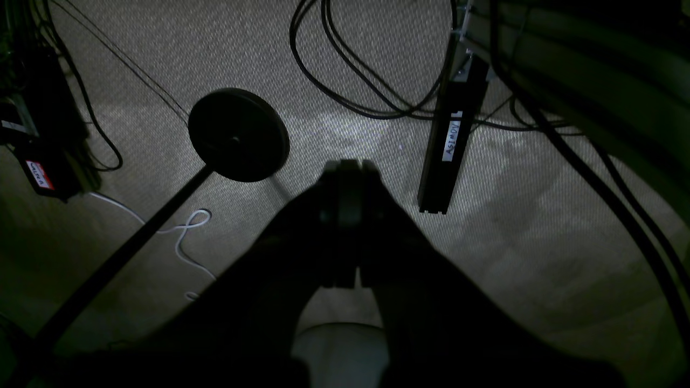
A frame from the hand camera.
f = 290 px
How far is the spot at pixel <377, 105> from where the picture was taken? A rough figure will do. 15 inches.
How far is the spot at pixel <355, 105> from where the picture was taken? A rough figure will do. 16 inches.
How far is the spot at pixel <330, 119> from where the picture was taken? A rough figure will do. 16 inches.
